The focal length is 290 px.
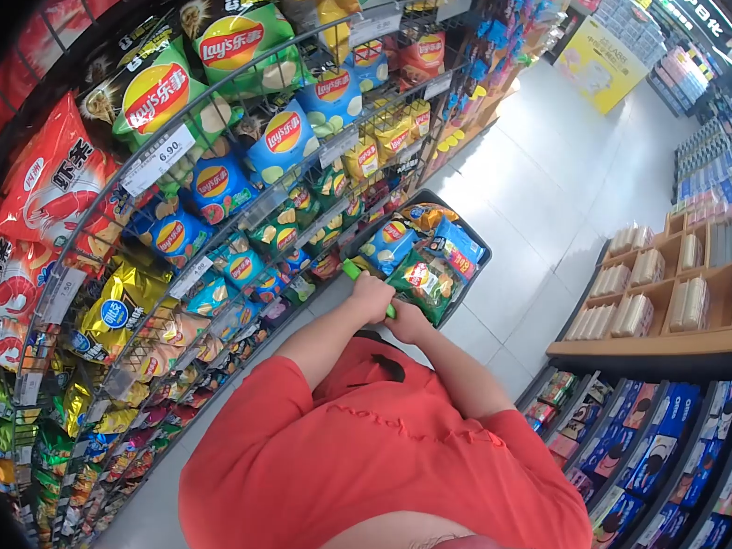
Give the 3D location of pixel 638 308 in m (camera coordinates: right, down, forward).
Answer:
(1.278, 0.157, 0.889)

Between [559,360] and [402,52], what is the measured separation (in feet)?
5.270

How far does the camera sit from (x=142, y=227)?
0.374m

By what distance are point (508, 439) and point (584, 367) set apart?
1.228m

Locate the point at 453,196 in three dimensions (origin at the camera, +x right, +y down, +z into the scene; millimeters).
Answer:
(521, -475, 1633)

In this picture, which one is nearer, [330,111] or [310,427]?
[310,427]

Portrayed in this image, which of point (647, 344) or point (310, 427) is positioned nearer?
point (310, 427)

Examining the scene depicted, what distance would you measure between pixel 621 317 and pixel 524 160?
4.006 feet

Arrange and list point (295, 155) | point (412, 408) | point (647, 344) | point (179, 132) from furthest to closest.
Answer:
point (647, 344)
point (295, 155)
point (412, 408)
point (179, 132)

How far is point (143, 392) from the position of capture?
652 millimetres

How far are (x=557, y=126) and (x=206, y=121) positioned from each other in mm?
2390

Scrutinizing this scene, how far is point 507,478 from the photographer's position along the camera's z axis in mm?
207

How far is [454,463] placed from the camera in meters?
0.229

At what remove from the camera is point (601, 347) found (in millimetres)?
1004

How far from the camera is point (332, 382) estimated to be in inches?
18.70

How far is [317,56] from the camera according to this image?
43.2cm

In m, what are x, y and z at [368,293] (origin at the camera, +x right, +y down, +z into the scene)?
(0.005, 0.039, 0.573)

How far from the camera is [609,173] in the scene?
5.544 feet

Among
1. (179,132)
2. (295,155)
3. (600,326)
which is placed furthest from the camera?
(600,326)

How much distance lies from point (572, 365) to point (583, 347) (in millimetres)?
119

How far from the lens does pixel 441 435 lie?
0.289 meters

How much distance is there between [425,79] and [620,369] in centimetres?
149.4

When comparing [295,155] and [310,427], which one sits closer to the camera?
[310,427]
